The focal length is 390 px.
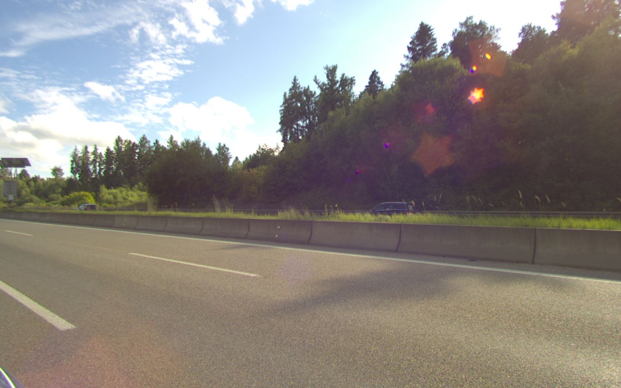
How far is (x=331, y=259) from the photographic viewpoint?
9.83 meters

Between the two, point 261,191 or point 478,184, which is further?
point 261,191

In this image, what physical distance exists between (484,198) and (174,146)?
165 ft

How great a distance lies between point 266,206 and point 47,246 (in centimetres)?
3607

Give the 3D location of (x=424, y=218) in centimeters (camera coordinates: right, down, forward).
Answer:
(347, 74, 1164)

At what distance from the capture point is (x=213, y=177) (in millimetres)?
60533

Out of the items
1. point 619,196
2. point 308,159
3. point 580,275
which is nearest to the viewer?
point 580,275

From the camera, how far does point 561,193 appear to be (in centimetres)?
2686

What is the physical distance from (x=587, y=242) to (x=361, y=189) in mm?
30234

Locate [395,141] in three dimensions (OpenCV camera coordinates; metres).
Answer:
(7.56, -4.47, 34.02)

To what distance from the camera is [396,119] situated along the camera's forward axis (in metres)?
35.8

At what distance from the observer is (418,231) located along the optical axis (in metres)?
10.7

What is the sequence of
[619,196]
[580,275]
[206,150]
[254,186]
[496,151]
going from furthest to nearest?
[206,150] > [254,186] > [496,151] > [619,196] > [580,275]

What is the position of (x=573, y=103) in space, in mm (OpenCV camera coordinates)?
(17434, -5832, 25139)

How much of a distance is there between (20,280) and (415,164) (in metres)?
30.6

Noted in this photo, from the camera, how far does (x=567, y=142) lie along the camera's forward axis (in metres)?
25.9

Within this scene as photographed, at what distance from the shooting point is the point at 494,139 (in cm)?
2926

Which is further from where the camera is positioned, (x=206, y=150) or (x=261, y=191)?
(x=206, y=150)

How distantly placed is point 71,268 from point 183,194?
2393 inches

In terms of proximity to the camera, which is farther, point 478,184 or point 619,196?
point 478,184

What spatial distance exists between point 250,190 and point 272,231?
39.4 m

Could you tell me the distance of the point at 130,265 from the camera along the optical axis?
379 inches

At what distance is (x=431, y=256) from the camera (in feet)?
32.4
